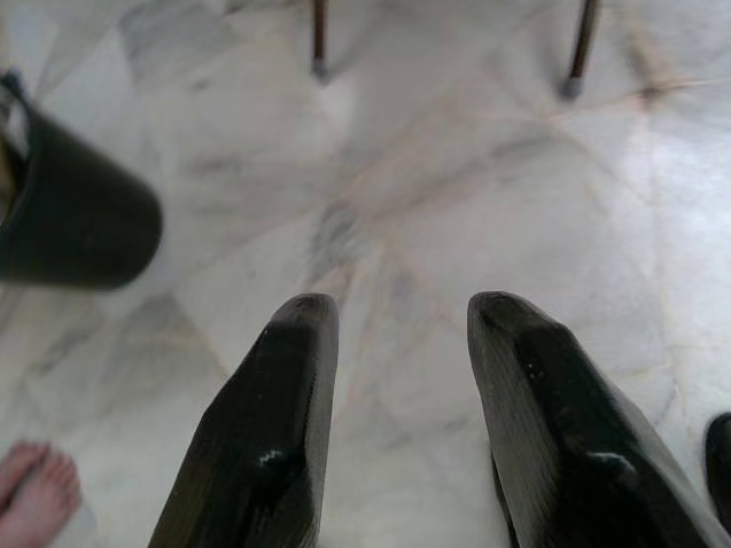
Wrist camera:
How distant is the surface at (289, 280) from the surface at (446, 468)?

36.6 cm

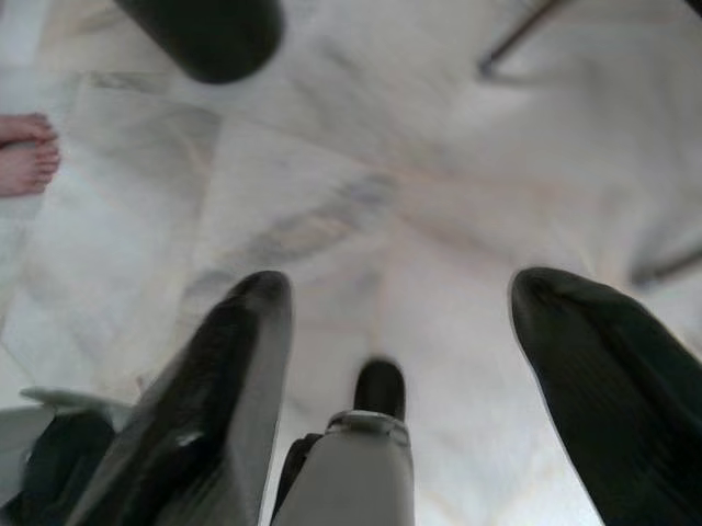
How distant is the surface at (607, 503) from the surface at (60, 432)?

34.9 cm

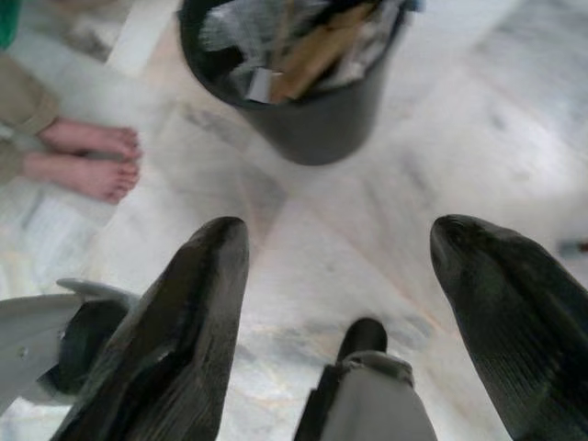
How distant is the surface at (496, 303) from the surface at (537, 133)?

67.1 cm

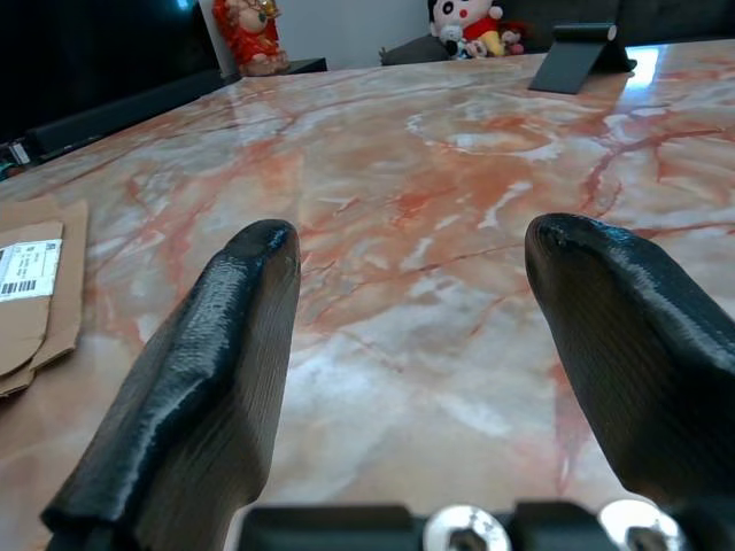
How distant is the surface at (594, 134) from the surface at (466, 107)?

15.2 cm

